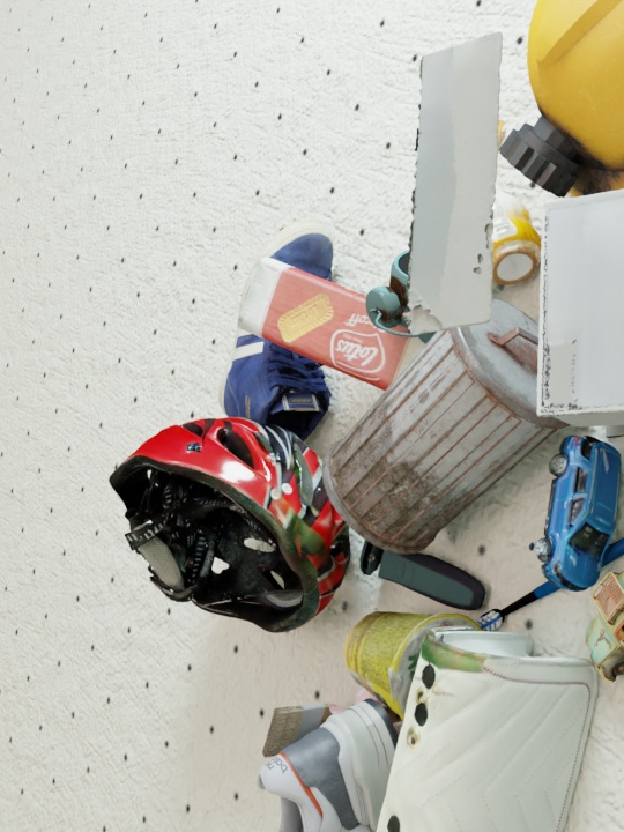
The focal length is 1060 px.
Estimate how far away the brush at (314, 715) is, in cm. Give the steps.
Opposite edges: (266, 735), (398, 718)
Actual span across the view ≈ 11.2 cm
Span in the image = √((398 − 266)² + (735 − 718)²) = 133 px
Depth = focal length × actual span / span in the image = 1060 × 11.2 / 133 = 89.3 cm
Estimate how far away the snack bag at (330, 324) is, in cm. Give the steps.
Opposite edges: (246, 289), (412, 358)
Actual span across the view ≈ 16.9 cm
Span in the image = √((412 − 246)² + (358 − 289)²) = 180 px
Depth = focal length × actual span / span in the image = 1060 × 16.9 / 180 = 99.5 cm
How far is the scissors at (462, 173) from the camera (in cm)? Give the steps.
Opposite edges: (461, 108), (454, 252)
Actual span across the view ≈ 13.3 cm
Span in the image = √((461 − 454)² + (252 − 108)²) = 144 px
Depth = focal length × actual span / span in the image = 1060 × 13.3 / 144 = 97.9 cm
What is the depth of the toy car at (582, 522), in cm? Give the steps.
Opposite edges: (593, 437), (565, 589)
Actual span across the view ≈ 11.7 cm
Span in the image = √((593 − 565)² + (589 − 437)²) = 155 px
Depth = focal length × actual span / span in the image = 1060 × 11.7 / 155 = 80.0 cm
